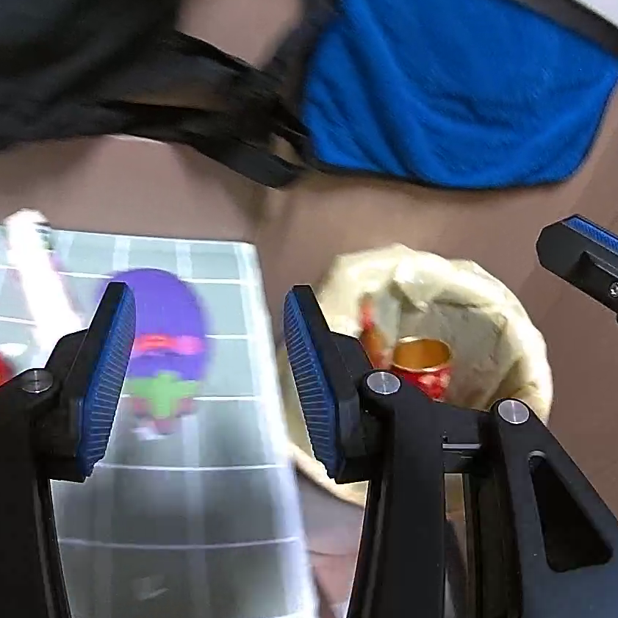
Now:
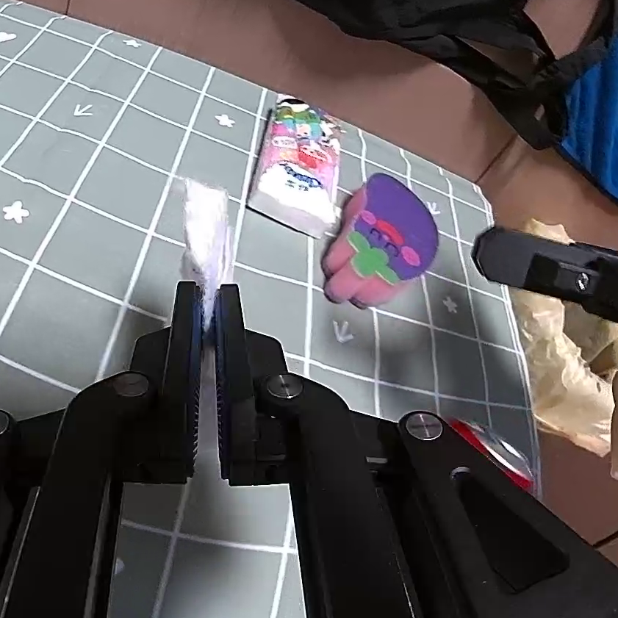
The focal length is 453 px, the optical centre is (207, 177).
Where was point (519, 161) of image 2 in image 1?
[289, 198]
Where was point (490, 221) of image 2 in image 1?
[253, 292]
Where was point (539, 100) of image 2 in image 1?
[261, 126]
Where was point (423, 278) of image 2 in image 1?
hidden
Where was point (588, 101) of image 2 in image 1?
[345, 96]
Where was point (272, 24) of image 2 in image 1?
out of view
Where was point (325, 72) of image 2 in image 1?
[5, 189]
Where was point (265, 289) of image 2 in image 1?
out of view
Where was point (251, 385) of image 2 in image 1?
on the gripper
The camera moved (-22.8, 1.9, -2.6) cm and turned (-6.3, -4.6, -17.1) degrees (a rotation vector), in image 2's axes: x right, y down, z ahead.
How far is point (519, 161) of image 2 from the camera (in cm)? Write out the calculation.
Match in image 1: (289, 198)
Lens distortion: too large to triangulate
Depth by eye ≈ 38.7 cm
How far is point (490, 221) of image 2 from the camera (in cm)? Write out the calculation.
Match in image 1: (253, 292)
Lens distortion: too large to triangulate
Depth by eye ≈ 36.7 cm
